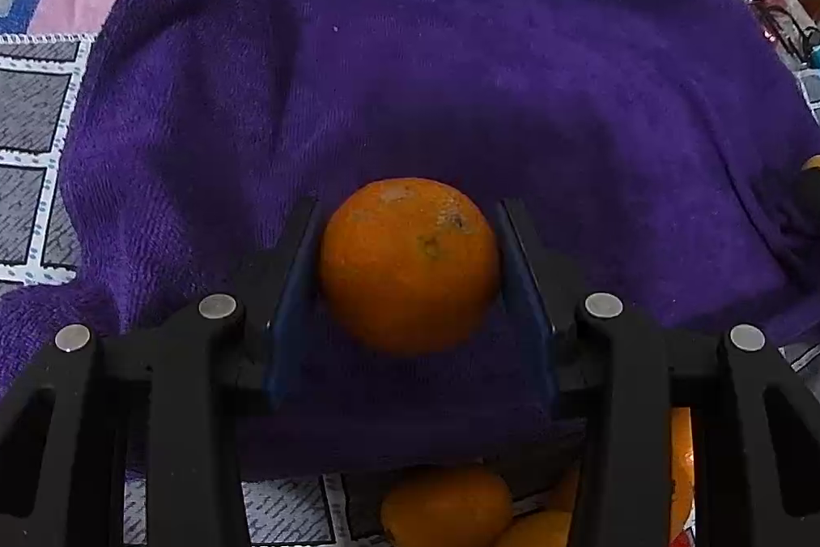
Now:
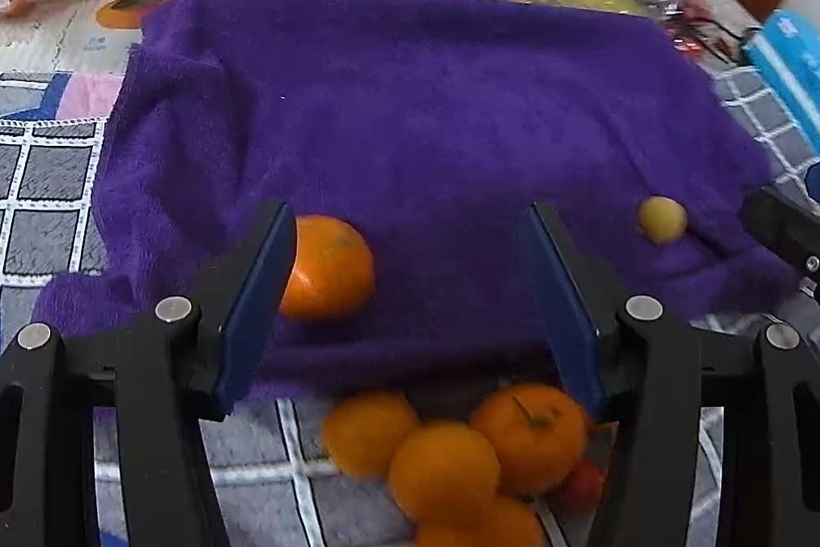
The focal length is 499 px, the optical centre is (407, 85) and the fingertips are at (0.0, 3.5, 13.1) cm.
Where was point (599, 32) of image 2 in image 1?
[692, 3]
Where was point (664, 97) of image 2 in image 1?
[748, 89]
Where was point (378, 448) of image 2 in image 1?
[471, 536]
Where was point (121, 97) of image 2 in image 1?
[117, 8]
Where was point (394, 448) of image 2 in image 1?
[493, 539]
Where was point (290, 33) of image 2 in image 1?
out of view
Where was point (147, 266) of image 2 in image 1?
[138, 276]
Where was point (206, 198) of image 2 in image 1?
[229, 164]
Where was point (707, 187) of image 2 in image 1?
[786, 199]
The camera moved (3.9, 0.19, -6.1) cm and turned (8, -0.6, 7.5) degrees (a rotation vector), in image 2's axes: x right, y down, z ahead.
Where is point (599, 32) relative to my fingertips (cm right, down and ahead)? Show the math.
Match in image 1: (692, 3)
Lens distortion: too large to triangulate
Depth ≈ 33.8 cm
Right of the camera ≈ 13.8 cm
Down from the camera ≈ -3.9 cm
Offset = (right, down, depth) - fingertips = (13.8, -3.9, 33.8) - (0.0, 3.5, 13.1) = (13.8, -7.4, 20.7) cm
Between the fingers? no
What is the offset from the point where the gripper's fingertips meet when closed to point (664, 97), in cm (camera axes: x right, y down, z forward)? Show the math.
Match in image 1: (748, 89)
Lens distortion: too large to triangulate
Depth ≈ 31.8 cm
Right of the camera ≈ 18.1 cm
Down from the camera ≈ 0.8 cm
Offset = (right, down, depth) - fingertips = (18.1, 0.8, 31.8) - (0.0, 3.5, 13.1) = (18.1, -2.7, 18.7) cm
Between the fingers? no
